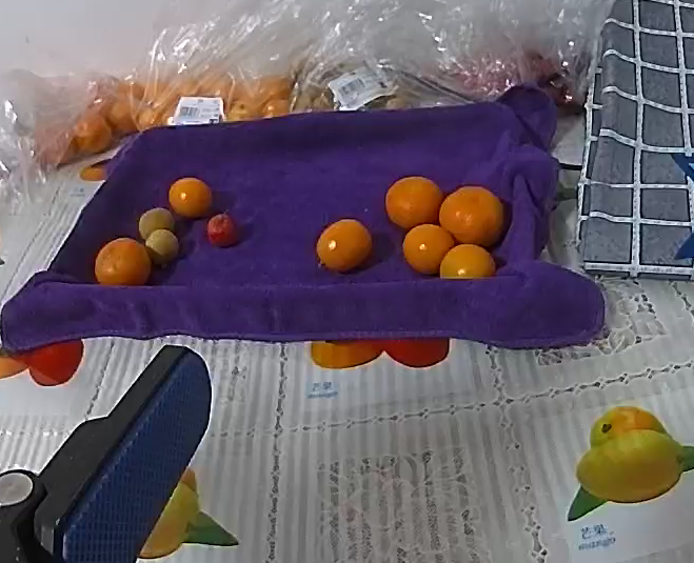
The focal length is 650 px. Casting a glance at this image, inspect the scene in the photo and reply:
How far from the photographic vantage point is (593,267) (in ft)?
1.239

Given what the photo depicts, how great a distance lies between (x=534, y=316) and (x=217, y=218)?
9.49 inches

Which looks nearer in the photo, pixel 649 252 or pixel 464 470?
pixel 464 470

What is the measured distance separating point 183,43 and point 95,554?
2.018 feet

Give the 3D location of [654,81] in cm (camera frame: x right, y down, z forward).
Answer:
(24.3, -15.6, 45.9)

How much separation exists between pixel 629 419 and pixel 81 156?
55.6 centimetres

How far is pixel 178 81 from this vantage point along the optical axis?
61.7 cm

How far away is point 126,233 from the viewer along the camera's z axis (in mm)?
502

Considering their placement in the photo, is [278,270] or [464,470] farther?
[278,270]

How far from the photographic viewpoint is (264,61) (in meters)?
0.604

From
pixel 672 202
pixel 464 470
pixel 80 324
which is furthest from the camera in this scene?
pixel 80 324

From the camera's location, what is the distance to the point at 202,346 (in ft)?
1.351

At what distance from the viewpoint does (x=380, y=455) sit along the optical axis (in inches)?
13.01

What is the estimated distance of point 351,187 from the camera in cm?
50.2

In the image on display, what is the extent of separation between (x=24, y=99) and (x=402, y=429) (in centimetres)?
47.8

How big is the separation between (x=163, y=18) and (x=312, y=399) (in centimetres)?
44.1

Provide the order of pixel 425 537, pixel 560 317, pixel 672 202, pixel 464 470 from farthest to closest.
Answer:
pixel 672 202, pixel 560 317, pixel 464 470, pixel 425 537

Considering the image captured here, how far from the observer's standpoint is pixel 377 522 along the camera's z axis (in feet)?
0.989

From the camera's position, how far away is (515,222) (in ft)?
1.308

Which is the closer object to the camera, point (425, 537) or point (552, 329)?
point (425, 537)

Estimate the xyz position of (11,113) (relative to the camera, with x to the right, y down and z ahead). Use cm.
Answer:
(-33.6, -14.7, 56.5)

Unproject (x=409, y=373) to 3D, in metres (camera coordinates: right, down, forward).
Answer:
(0.034, 0.052, 0.368)

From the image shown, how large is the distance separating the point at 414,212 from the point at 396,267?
0.041m
